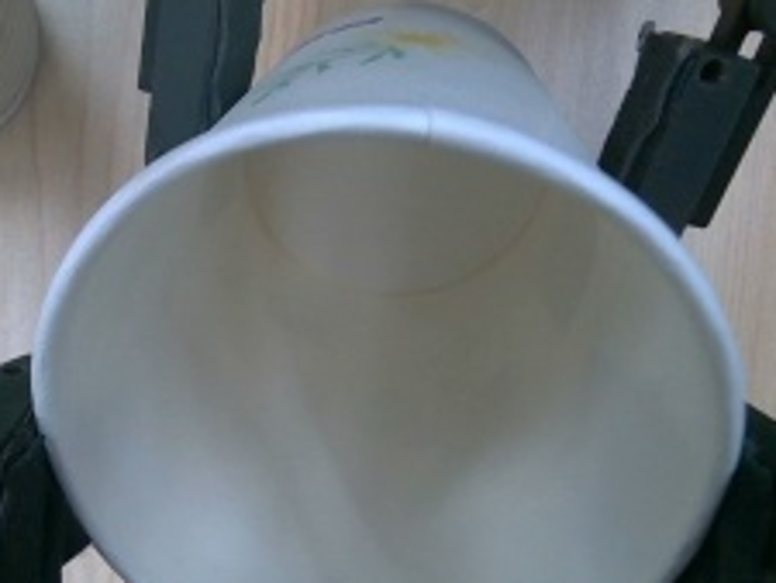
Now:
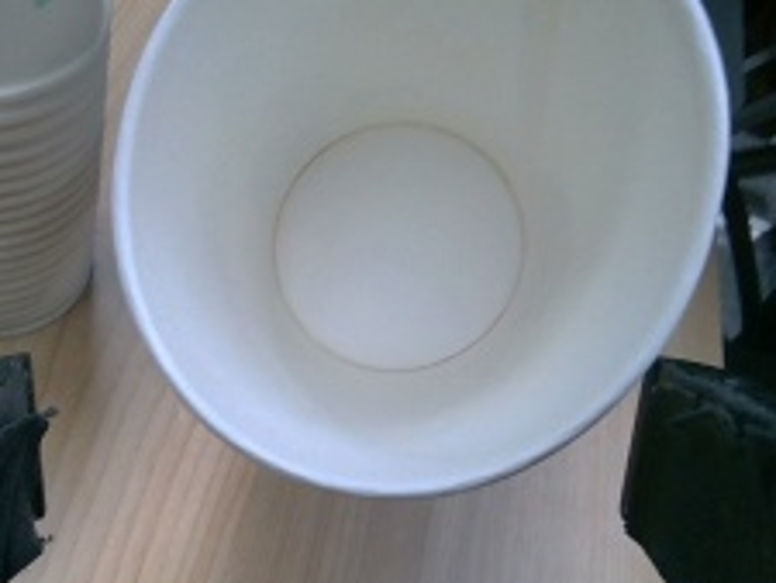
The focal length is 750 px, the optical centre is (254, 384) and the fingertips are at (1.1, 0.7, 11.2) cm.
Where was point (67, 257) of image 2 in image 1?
[10, 43]
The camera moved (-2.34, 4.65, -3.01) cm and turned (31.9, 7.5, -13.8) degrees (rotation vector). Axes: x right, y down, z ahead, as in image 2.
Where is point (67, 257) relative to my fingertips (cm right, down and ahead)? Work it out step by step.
Same point in image 1: (10, 43)
Lens distortion: small
Without the rotation = (10, 43) rotated by (-31.9, -7.5, 13.8) degrees = (-37, 418)
Shift in y = 418 - 257 = 161 px
Pixels from centre = 418 - 384 = 34 px
Depth = (focal length * move down - pixels from centre * move ahead) / shift = (750 * 4.65 - 34 * (-3.01)) / 161 = (3487.5 - (-102.34)) / 161 = 3589.84 / 161 = 22.3 cm
Right of the camera = (x - centre x) * depth / focal length = (67 - 254) * 22.3 / 750 = -5.6 cm
Down from the camera = (y - centre y) * depth / focal length = (257 - 384) * 22.3 / 750 = -3.8 cm
Offset = (right, down, depth) - fingertips = (-5.6, -3.8, 22.3) - (1.1, 0.7, 11.2) = (-6.7, -4.5, 11.1) cm
Would closing now pinch that exact spot? no
